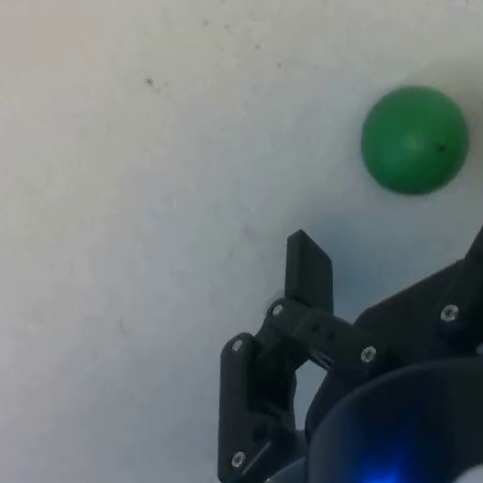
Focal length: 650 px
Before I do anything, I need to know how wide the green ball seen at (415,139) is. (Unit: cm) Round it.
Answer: 4
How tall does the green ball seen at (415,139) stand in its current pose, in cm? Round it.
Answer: 4
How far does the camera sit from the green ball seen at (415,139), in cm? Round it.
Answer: 25
